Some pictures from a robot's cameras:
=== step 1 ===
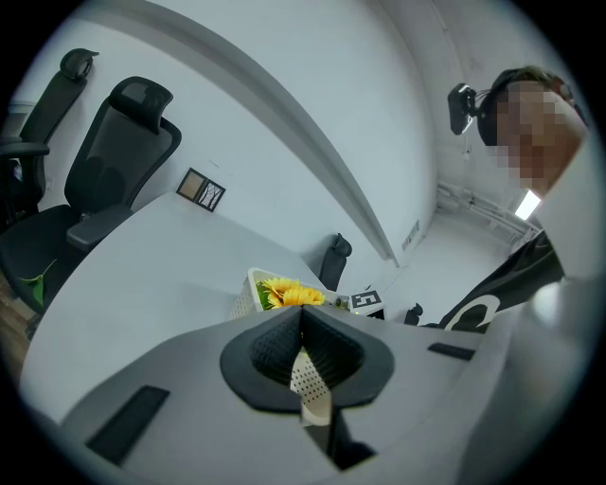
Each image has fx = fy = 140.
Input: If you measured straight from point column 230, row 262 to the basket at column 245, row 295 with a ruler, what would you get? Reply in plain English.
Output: Straight-line distance, point column 230, row 262 to the basket at column 245, row 295: 30.8 centimeters.
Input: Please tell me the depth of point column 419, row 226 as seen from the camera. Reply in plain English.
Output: Looking through the camera, point column 419, row 226 is about 213.1 centimeters away.
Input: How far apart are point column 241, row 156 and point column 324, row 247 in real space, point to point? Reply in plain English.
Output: Measured point to point, point column 241, row 156 and point column 324, row 247 are 101.0 centimeters apart.
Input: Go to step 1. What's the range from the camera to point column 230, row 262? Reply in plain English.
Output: Point column 230, row 262 has a depth from the camera of 46.6 centimeters.
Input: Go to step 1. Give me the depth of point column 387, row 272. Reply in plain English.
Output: Seen from the camera, point column 387, row 272 lies at a depth of 249.0 centimeters.
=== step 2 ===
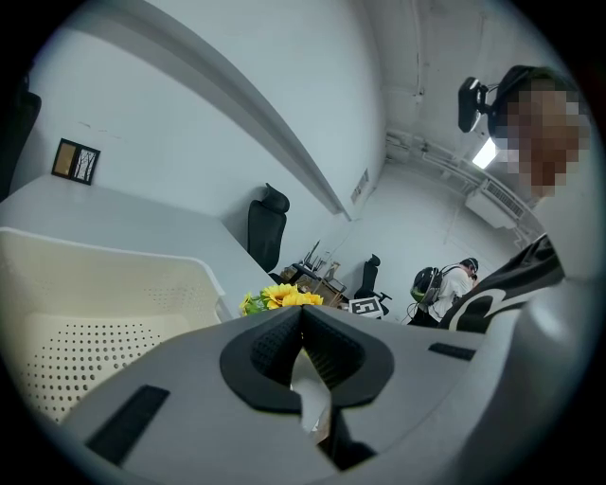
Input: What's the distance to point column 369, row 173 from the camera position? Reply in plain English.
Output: From where the picture was taken, point column 369, row 173 is about 212.7 centimeters away.
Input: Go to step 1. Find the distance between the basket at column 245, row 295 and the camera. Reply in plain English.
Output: The scene depth at the basket at column 245, row 295 is 20.3 centimeters.
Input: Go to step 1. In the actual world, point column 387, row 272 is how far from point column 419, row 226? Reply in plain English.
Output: The 3D distance between point column 387, row 272 and point column 419, row 226 comes to 104.0 centimeters.
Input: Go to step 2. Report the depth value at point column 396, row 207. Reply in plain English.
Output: Measured from the camera, point column 396, row 207 is 238.0 centimeters away.
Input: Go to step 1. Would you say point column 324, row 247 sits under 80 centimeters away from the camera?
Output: no
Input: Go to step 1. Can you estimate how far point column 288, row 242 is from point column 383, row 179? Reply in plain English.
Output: The estimated distance from point column 288, row 242 to point column 383, row 179 is 97.2 centimeters.
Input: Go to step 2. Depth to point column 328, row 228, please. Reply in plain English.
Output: The z-distance from the camera to point column 328, row 228 is 234.7 centimeters.
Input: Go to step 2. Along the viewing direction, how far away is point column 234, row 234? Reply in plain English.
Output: Seen from the camera, point column 234, row 234 lies at a depth of 104.5 centimeters.
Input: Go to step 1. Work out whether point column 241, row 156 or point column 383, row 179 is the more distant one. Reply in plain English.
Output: Of point column 241, row 156 and point column 383, row 179, the one farther from the camera is point column 383, row 179.
